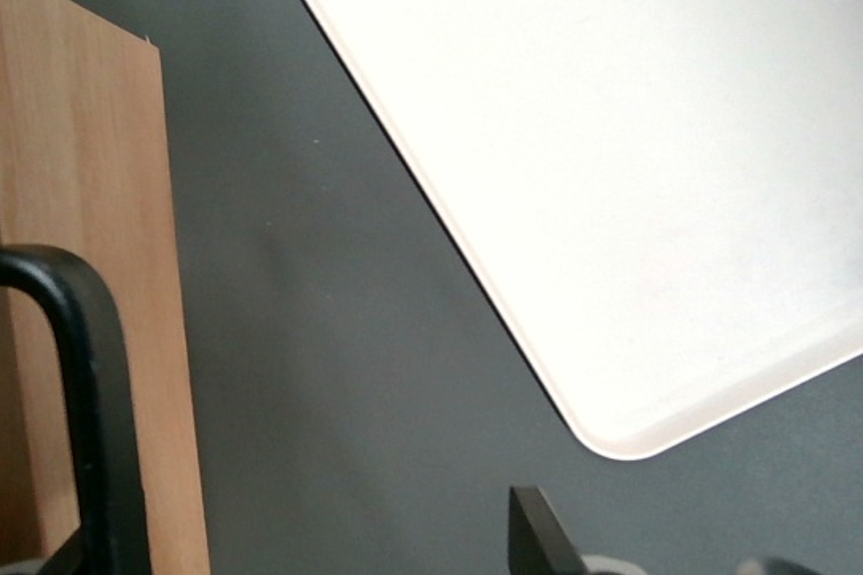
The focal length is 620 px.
how much sideways and how much vertical for the gripper to target the thin black bar handle seen at column 83, row 381
Left 4 cm / up 4 cm.
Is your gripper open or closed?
It looks open, but it is only partly in view.
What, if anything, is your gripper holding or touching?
Nothing that can be seen.
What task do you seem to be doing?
It isn't clear, but it may involve the wooden piece with the black handle or the white tray-like object on the dark surface.
